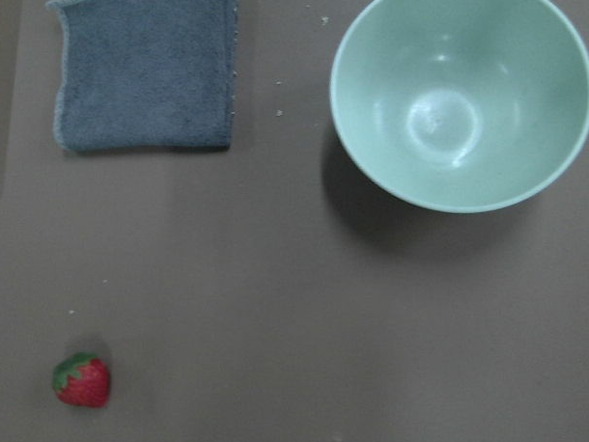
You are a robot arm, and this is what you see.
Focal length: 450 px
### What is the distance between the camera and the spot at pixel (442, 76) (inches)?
11.3 in

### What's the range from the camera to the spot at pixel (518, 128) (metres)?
0.266 m

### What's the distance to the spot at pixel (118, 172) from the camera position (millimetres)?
314 mm

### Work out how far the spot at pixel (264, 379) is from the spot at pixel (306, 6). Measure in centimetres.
25.4 cm

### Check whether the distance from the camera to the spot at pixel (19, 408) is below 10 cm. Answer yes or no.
No

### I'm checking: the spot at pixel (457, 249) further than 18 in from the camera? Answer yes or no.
No

